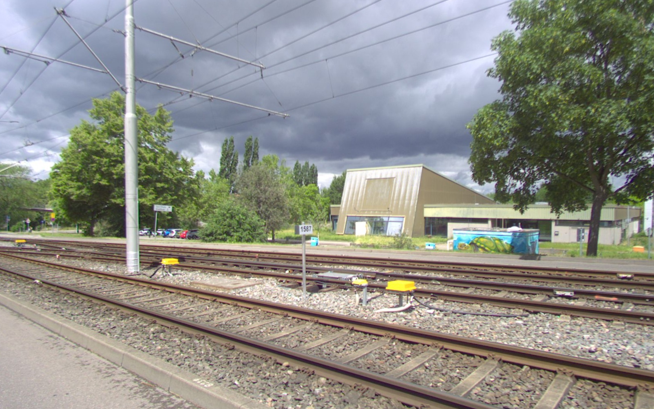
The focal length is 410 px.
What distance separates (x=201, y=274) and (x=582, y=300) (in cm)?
920

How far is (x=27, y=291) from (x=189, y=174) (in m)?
36.6

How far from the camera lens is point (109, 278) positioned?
10.9 metres

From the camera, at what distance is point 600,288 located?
26.9 feet

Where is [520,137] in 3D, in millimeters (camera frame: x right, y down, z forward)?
(6870, -2304, 14645)

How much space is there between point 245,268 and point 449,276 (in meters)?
6.20

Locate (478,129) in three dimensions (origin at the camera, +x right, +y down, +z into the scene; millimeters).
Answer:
(5637, -2698, 15314)

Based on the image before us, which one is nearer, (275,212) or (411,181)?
(275,212)

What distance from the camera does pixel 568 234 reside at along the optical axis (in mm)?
45959

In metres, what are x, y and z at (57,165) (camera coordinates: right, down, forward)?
(-32.17, -4.51, 48.32)

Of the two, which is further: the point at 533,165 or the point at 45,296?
the point at 533,165

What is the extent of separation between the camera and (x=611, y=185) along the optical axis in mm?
15343

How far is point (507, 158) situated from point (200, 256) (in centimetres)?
1310

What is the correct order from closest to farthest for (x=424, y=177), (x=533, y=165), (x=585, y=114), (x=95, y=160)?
(x=585, y=114) < (x=533, y=165) < (x=95, y=160) < (x=424, y=177)

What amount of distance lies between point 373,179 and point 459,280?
5319cm

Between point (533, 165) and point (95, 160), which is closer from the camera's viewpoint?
point (533, 165)

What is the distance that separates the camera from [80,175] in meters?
41.3

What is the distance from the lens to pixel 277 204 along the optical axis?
36.5 m

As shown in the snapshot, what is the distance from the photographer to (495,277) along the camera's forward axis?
31.9 feet

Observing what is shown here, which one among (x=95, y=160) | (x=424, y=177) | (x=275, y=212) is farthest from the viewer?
(x=424, y=177)

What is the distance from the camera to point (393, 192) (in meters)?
58.5

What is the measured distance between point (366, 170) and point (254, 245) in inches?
1560

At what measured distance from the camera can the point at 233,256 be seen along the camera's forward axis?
633 inches
